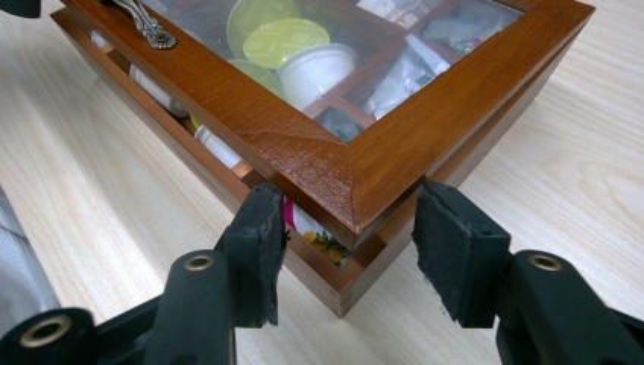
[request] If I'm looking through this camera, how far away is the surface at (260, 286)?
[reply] Roughly 7.2 cm.
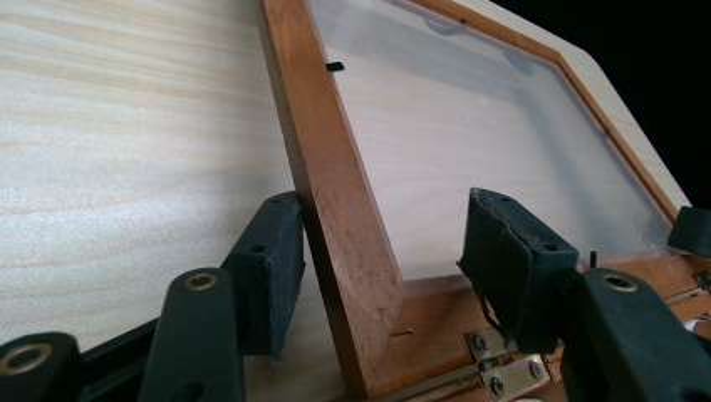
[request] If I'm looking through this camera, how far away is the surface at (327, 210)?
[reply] Roughly 8.7 cm.
